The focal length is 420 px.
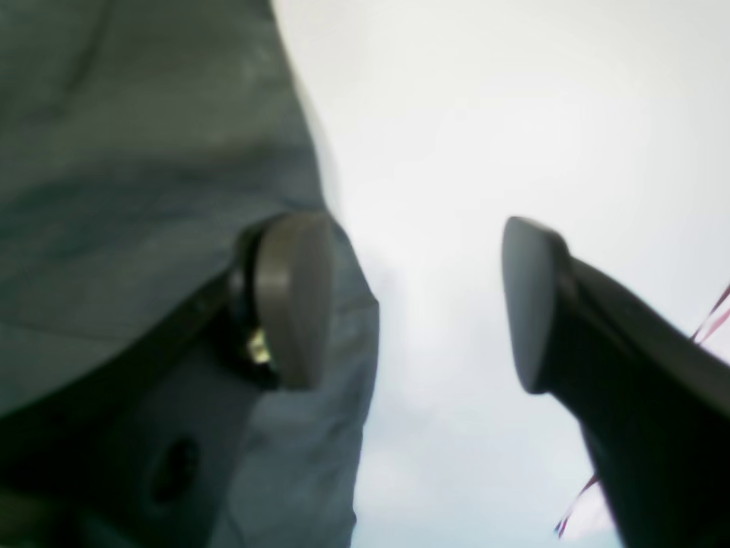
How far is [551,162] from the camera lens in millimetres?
194

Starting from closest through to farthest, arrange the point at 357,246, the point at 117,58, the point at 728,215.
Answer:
1. the point at 117,58
2. the point at 357,246
3. the point at 728,215

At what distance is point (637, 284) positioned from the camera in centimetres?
26.0

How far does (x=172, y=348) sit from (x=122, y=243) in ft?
0.309

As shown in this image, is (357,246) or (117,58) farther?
(357,246)

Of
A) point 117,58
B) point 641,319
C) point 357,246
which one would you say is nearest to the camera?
point 641,319

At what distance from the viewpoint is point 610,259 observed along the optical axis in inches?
9.45

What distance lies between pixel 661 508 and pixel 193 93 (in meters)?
0.155

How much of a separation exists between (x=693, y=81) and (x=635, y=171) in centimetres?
5.4

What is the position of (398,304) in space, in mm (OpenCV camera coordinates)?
(17, 15, 197)

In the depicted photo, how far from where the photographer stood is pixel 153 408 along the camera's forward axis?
0.065m

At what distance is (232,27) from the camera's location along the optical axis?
132mm

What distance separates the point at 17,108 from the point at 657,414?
16.9 centimetres

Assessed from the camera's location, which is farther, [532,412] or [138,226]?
[532,412]

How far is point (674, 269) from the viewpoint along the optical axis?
0.884 ft

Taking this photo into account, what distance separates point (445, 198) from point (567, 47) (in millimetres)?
83

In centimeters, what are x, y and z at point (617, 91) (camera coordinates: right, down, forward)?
(12.2, -8.8, 19.0)

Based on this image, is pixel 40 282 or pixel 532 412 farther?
pixel 532 412

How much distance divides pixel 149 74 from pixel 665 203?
270mm

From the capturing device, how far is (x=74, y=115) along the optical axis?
13.0cm

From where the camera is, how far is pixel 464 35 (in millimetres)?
153

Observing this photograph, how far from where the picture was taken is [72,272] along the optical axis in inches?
5.79

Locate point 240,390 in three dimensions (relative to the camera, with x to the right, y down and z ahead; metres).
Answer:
(-0.025, 0.024, 0.088)
